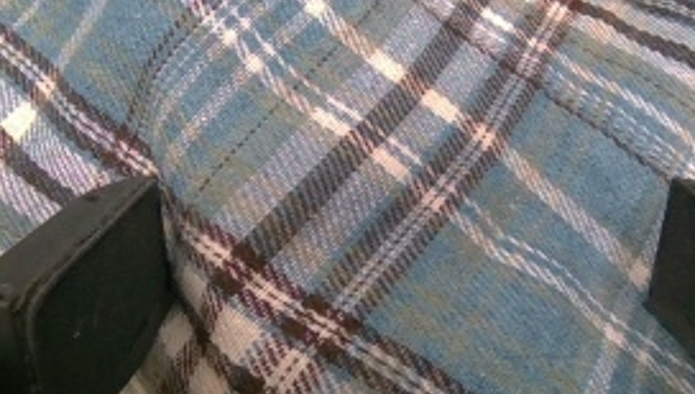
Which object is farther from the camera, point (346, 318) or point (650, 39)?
point (650, 39)

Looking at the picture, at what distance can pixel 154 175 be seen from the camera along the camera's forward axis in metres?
0.090

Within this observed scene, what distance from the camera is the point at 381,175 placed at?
9.3cm

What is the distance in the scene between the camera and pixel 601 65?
10.8 cm

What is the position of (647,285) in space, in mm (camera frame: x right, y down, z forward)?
(49, 15, 90)

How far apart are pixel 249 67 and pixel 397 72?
2.6 cm

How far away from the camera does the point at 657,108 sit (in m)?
0.103

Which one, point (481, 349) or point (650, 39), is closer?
point (481, 349)

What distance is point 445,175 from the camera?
95 millimetres

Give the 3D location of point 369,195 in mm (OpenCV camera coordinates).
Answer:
(4, 0, 92)

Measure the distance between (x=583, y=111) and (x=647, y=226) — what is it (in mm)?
24

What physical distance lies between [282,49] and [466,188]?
40 millimetres

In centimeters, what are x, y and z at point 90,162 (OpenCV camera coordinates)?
(-4.3, -0.6, 9.4)

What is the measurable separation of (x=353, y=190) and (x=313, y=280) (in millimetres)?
16

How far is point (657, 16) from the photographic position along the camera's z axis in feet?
0.368

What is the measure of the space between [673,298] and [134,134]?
8.9cm

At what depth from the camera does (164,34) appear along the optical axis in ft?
0.318

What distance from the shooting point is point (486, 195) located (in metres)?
0.095

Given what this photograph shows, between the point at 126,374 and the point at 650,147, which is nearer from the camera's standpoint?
the point at 126,374

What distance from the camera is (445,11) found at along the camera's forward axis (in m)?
0.108

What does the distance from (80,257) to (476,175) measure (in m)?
0.063
